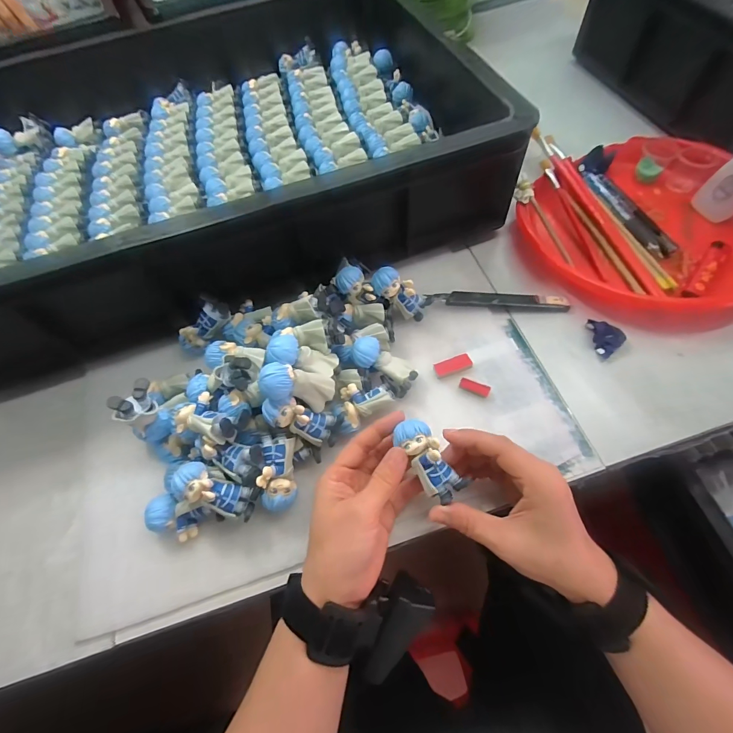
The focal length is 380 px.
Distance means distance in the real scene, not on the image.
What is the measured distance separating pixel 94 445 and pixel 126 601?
0.14 metres

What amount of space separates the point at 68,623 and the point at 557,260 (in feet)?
1.75

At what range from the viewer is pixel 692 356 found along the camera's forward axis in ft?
1.16

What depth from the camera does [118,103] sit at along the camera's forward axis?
0.55 metres

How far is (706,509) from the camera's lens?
416 millimetres

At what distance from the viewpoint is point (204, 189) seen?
1.389 feet

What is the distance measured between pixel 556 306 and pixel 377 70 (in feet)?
1.35

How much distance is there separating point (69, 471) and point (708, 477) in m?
0.72

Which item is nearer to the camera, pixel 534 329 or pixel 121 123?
pixel 534 329

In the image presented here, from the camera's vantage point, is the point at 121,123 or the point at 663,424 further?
the point at 121,123

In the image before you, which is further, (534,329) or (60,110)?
(60,110)

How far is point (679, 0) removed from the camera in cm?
42.9

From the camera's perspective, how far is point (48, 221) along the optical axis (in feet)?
1.36

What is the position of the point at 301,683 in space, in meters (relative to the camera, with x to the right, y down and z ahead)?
(-0.039, 0.192, 0.229)

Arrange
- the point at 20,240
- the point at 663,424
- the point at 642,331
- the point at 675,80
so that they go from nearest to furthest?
the point at 663,424, the point at 642,331, the point at 20,240, the point at 675,80

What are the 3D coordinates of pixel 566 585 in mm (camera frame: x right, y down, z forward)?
(129, 141, 244)

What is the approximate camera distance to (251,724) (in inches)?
9.00

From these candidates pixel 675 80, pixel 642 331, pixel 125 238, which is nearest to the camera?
pixel 125 238

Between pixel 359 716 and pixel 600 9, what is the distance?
34.60 inches

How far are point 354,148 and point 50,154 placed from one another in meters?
0.39

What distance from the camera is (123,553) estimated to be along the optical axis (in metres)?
0.30

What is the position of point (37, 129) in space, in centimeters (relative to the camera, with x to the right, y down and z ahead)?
(-42.6, -30.6, 48.9)

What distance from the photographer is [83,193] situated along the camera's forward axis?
0.43 metres
